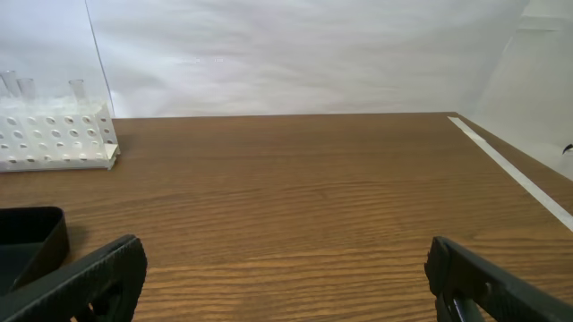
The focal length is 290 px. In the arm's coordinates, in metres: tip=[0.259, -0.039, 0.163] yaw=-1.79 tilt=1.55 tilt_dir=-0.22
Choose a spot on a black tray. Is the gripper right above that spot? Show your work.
Black tray: at (40, 258)
Going straight down, the gripper lands: below the image
Error right in the image ≈ -0.208 m
Error up in the image ≈ 0.103 m
Image right, in the arm's axes = (cos(yaw), sin(yaw)) = (cos(-1.79), sin(-1.79)) = (-0.217, -0.976)
Image up, in the arm's axes = (-sin(yaw), cos(yaw)) = (0.976, -0.217)
Move = error right * image right + error up * image up = -0.208 * (-0.217, -0.976) + 0.103 * (0.976, -0.217) = (0.146, 0.181) m
New position = tip + move = (0.259, -0.039) + (0.146, 0.181) = (0.405, 0.142) m
Distance to move = sqrt(0.146^2 + 0.181^2) = 0.233 m
Lined up (within 0.02 m)? 0.233 >= 0.02, so no
